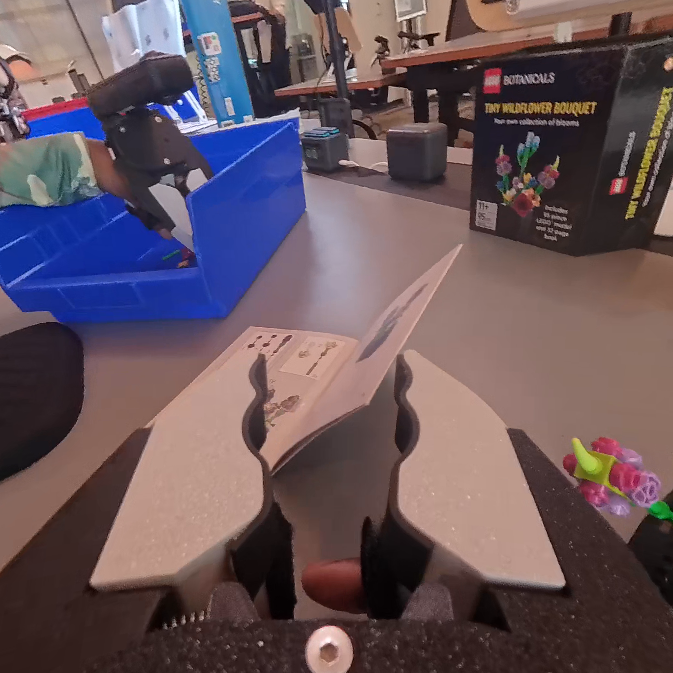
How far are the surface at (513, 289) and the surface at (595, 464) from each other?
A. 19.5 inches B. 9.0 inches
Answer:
B
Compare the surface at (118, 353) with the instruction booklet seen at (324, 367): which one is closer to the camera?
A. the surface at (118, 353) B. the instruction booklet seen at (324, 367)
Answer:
B
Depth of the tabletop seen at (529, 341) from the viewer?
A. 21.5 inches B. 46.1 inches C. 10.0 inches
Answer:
C
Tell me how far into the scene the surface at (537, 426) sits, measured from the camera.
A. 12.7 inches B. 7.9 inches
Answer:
B
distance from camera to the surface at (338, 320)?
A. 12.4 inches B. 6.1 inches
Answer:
A
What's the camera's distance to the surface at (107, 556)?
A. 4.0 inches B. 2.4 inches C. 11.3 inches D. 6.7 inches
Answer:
B
